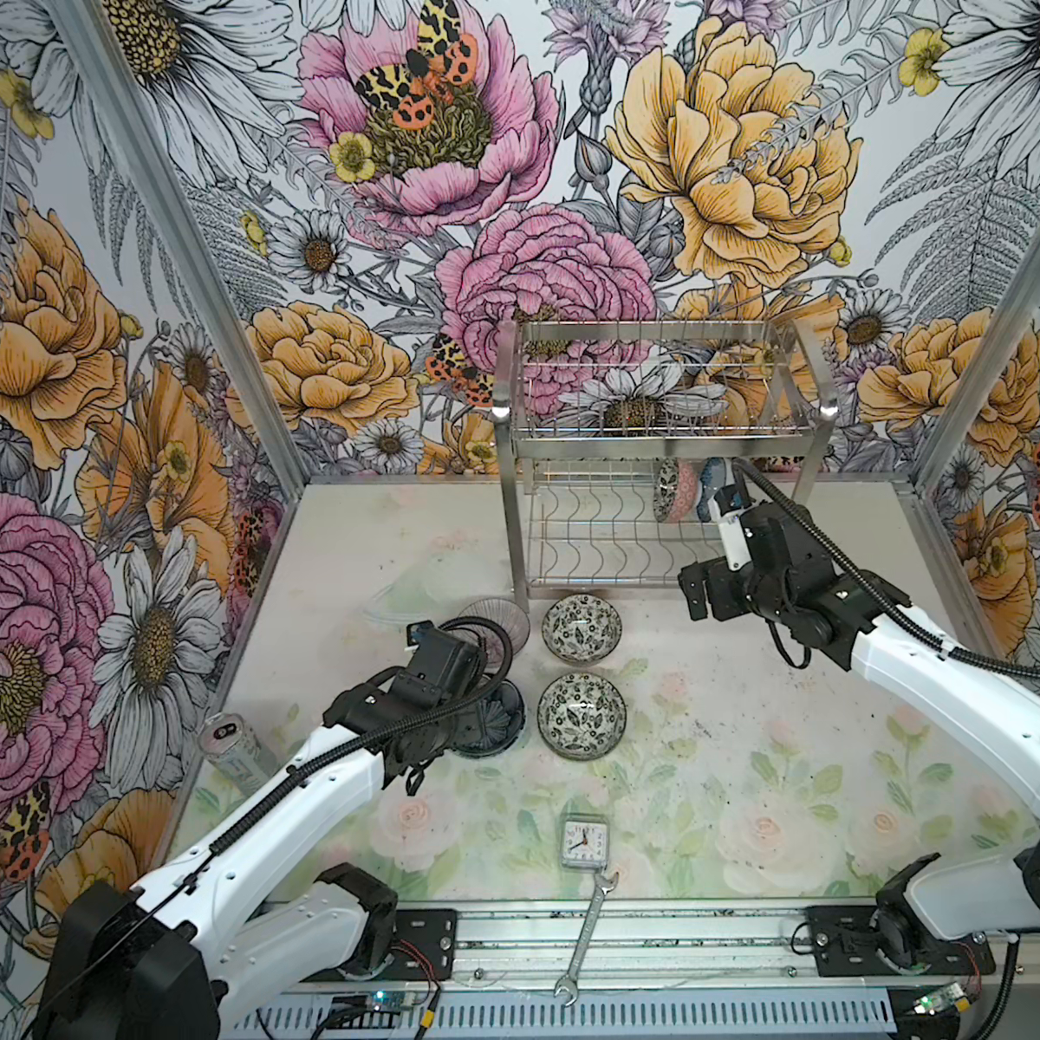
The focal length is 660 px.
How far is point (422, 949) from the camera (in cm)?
74.2
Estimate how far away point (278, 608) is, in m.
1.042
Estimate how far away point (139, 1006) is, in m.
0.388
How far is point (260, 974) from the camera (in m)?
0.509
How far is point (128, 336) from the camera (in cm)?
80.7
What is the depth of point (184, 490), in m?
0.918
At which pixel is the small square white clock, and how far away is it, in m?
(586, 835), 0.814 m
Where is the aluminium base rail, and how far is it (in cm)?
(492, 974), 74.3 cm
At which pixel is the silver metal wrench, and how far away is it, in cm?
(601, 887), 79.0 cm
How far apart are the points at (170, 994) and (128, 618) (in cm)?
56.1
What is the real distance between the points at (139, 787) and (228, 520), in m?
0.397
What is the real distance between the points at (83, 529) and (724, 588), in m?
0.717
